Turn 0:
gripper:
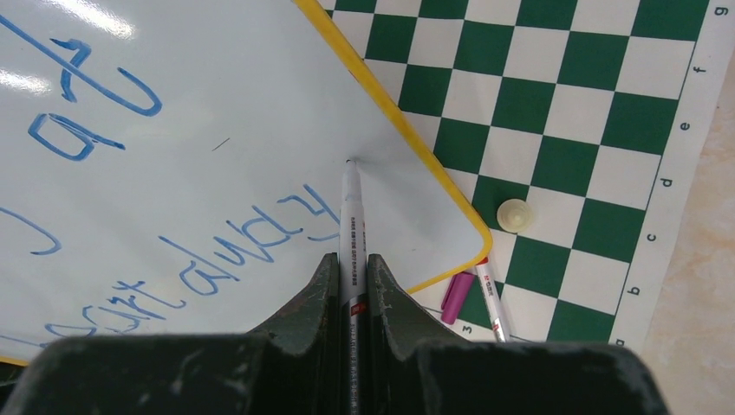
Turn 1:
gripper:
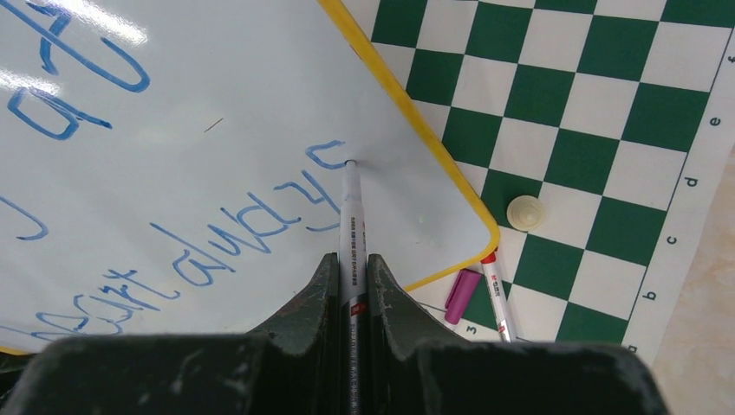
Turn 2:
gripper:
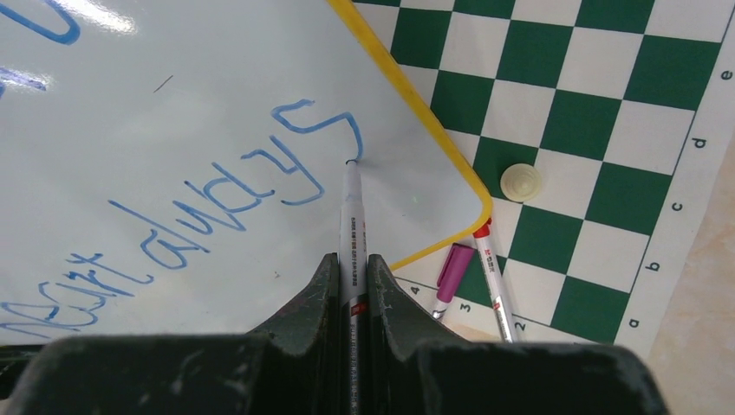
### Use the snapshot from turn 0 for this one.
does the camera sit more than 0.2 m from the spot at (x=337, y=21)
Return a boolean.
true

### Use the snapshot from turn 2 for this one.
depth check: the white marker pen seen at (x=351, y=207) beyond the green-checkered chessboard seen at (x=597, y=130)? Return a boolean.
false

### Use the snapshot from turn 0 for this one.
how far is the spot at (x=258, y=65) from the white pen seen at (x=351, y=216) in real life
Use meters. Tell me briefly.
Approximately 0.070 m.

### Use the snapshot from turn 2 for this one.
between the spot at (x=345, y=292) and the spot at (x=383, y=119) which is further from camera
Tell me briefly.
Farther: the spot at (x=383, y=119)

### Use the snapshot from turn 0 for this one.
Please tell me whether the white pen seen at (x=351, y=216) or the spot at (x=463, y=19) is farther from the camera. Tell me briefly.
Probably the spot at (x=463, y=19).

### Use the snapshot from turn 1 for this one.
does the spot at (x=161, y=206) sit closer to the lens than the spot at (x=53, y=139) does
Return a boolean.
false

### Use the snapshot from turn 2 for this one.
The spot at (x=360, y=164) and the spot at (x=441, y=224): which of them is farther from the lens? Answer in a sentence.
The more distant is the spot at (x=441, y=224).

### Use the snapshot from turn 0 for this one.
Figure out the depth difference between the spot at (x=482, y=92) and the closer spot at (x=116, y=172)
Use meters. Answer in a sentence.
I'd say 0.108 m.

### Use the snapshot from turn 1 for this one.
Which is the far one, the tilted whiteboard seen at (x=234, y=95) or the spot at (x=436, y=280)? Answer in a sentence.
The spot at (x=436, y=280) is further.

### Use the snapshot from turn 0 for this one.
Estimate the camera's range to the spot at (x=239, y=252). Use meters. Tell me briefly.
Roughly 0.223 m from the viewpoint.

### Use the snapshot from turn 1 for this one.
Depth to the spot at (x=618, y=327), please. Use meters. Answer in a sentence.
Its depth is about 0.245 m.

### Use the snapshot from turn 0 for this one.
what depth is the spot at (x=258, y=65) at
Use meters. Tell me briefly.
0.145 m from the camera.

